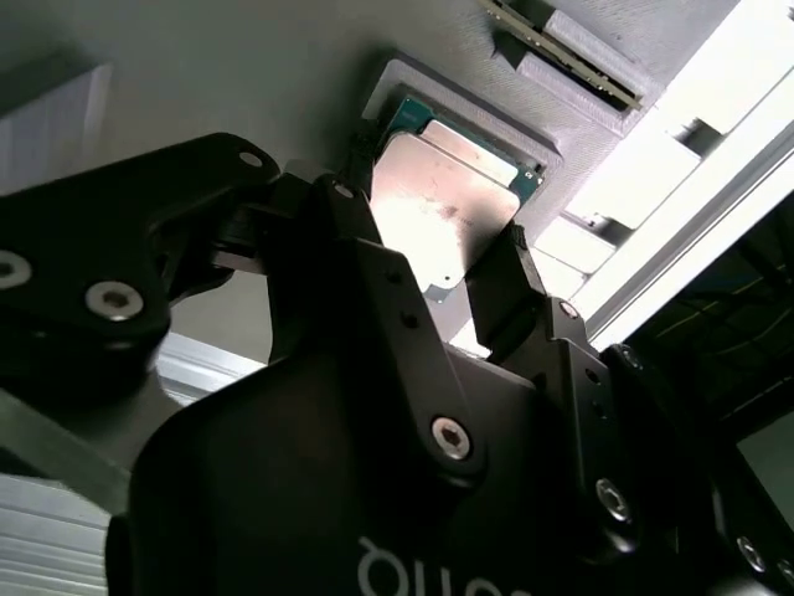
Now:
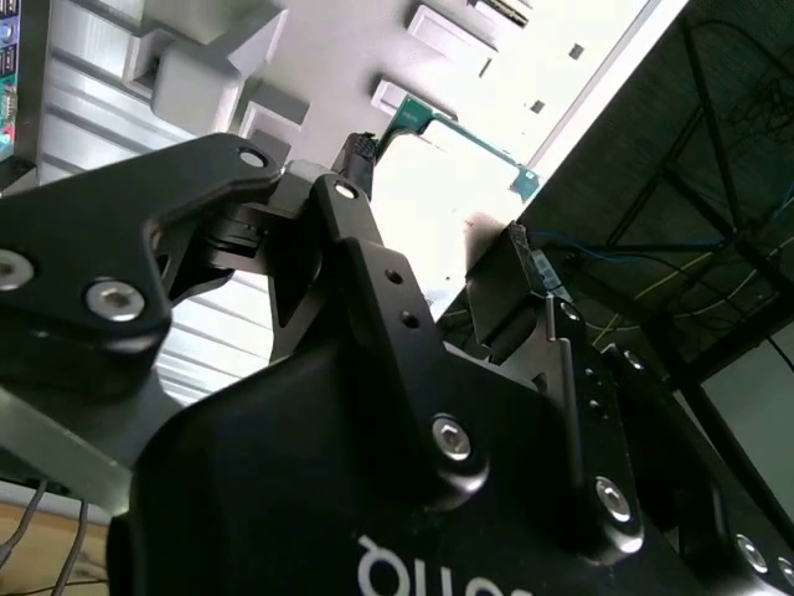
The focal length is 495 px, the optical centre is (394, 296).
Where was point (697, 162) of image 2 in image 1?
hidden
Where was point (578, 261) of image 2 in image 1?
hidden
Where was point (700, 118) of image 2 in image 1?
hidden
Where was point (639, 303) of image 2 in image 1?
[661, 343]
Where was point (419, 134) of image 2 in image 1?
moved
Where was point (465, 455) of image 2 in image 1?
on the gripper
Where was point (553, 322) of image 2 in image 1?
on the gripper
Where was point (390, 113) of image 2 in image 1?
hidden
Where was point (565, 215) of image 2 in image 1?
hidden
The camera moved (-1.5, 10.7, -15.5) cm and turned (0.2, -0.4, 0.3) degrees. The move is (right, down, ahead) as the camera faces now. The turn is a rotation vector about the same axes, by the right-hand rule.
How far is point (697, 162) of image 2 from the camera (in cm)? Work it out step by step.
In image 1: hidden, so can't triangulate
Depth: about 121.3 cm
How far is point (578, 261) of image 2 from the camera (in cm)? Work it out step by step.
In image 1: hidden, so can't triangulate
Depth: about 137.8 cm
